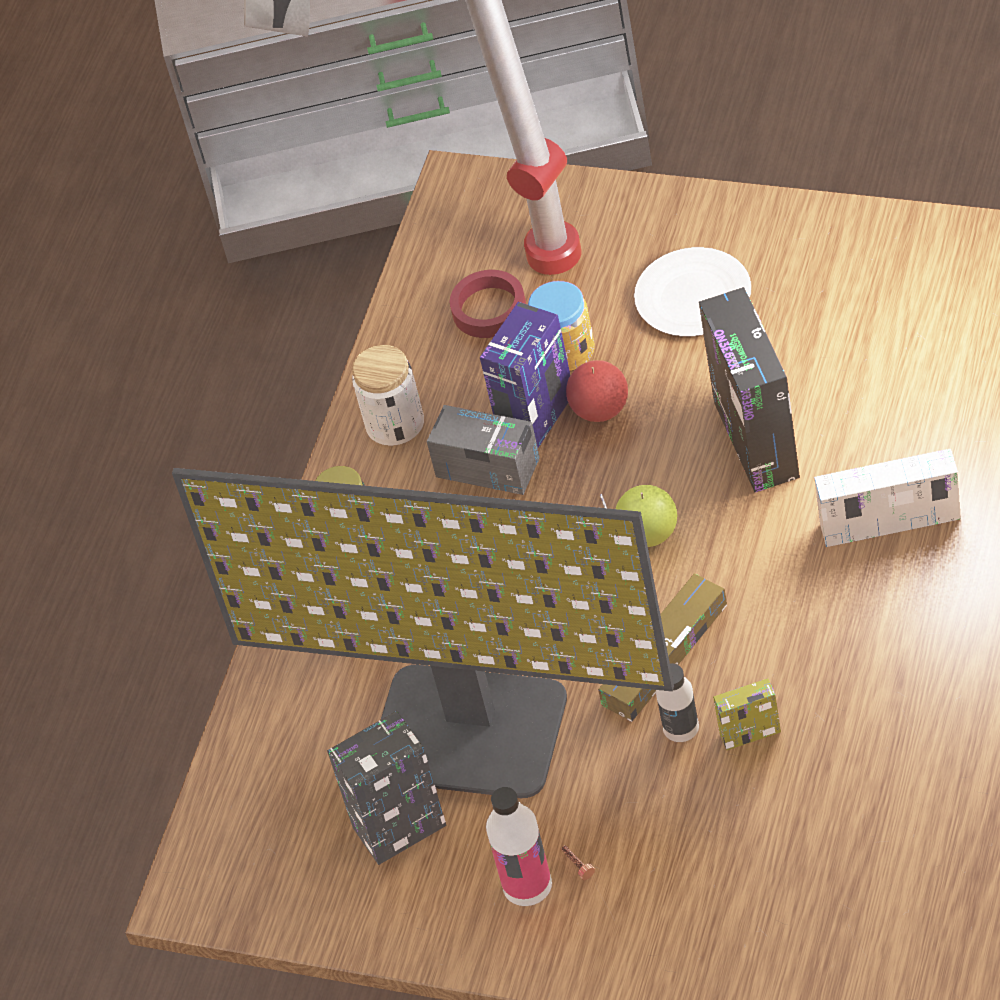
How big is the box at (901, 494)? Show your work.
Actual size ≈ 17.2 cm
Opposite edges: (819, 512), (957, 483)
Size in the image = √((957 − 819)² + (512 − 483)²) = 141 px
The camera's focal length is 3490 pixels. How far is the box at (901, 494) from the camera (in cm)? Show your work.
Distance = focal length × actual size / size in the image = 3490 × 17.2 / 141 = 425.7 cm
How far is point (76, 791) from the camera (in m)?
5.009
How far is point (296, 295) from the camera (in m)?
5.539
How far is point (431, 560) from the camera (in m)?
3.937
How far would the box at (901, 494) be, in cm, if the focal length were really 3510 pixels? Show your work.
Distance = focal length × actual size / size in the image = 3510 × 17.2 / 141 = 428.2 cm
